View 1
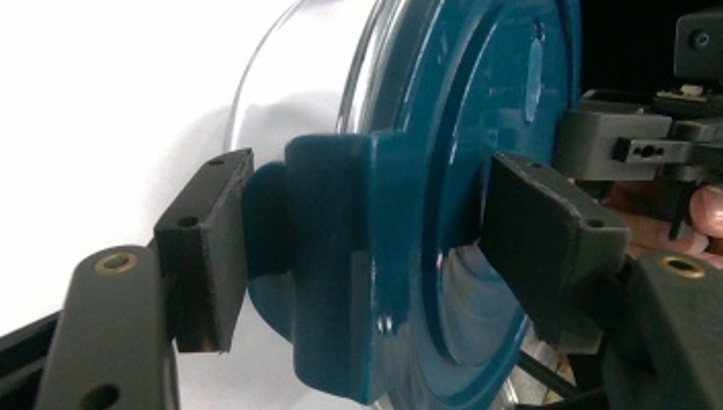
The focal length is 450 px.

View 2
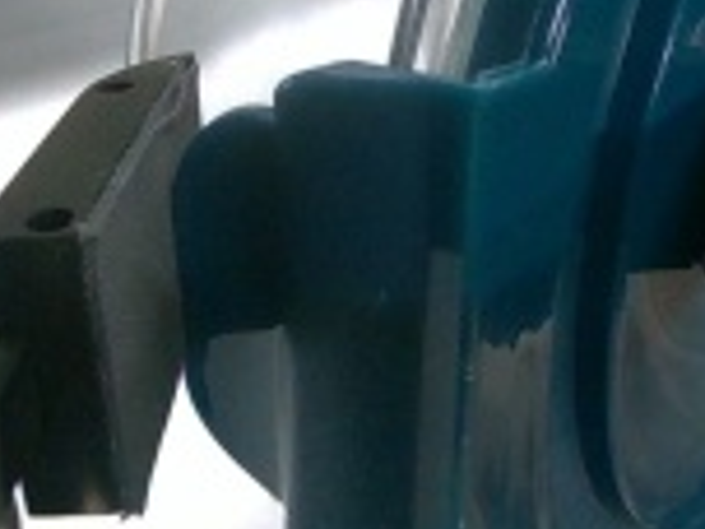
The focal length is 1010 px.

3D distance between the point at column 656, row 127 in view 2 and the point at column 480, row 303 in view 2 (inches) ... 1
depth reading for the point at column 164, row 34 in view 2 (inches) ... 6
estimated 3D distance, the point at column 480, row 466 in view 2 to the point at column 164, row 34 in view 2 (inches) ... 3
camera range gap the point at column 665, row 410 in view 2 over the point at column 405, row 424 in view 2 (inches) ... 2
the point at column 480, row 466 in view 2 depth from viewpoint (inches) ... 4
